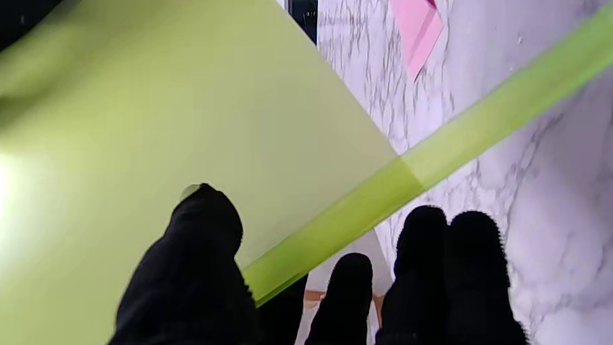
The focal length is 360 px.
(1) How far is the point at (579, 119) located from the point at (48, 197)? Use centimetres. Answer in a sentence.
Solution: The segment joining the point at (579, 119) and the point at (48, 197) has a length of 28.1 centimeters.
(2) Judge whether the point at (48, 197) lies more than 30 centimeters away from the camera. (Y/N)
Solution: N
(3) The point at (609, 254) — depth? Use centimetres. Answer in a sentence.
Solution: The camera sees the point at (609, 254) at a depth of 18.2 centimeters.
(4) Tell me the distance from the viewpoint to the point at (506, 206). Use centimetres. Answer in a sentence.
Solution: The camera sees the point at (506, 206) at a depth of 26.1 centimeters.
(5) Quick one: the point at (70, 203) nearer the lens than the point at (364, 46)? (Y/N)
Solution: Y
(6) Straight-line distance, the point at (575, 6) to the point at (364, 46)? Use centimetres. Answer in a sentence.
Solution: The distance of the point at (575, 6) from the point at (364, 46) is about 37.8 centimeters.
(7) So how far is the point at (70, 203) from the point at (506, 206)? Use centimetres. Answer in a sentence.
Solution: From the point at (70, 203) to the point at (506, 206) it is 27.6 centimeters.
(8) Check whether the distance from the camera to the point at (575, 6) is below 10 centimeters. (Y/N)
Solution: N
